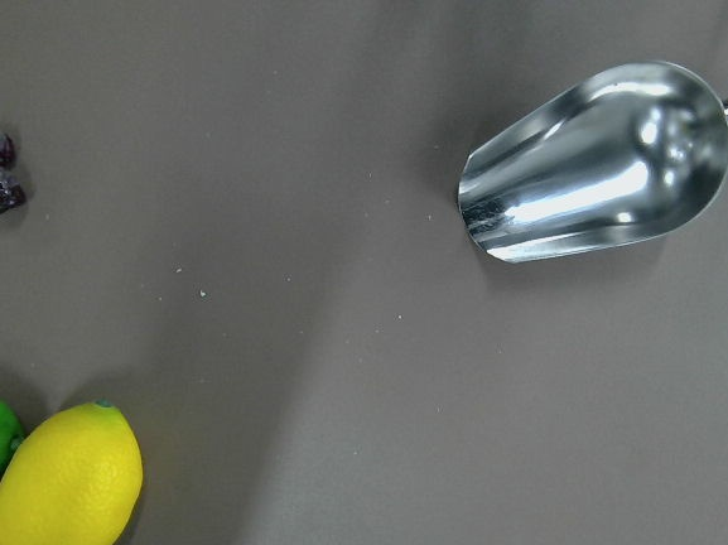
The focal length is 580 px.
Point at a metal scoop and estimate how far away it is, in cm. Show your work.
Pixel: (615, 163)
Opposite edges: (599, 74), (676, 227)
Apparent size = sqrt((676 - 599)^2 + (227 - 74)^2) = 171 px
Physical size: about 9.6 cm
Distance = focal length * physical size / apparent size = 580 * 9.6 / 171 = 32.6 cm
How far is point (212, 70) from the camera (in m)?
0.343
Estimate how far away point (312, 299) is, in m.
0.347
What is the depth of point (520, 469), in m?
0.353
